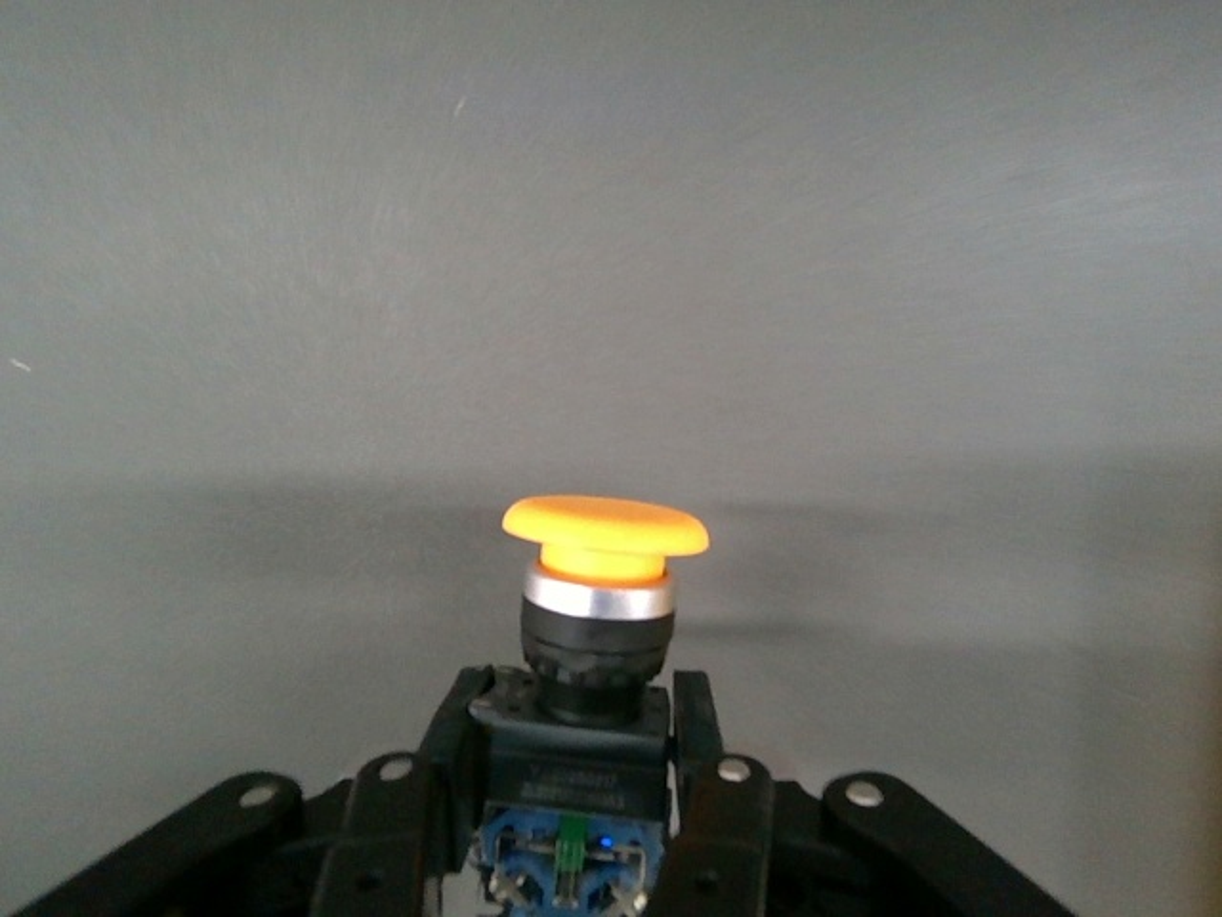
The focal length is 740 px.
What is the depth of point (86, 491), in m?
0.239
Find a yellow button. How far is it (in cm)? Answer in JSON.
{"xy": [600, 539], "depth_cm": 12.9}
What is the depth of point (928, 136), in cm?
20.0
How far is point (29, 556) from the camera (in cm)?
24.4
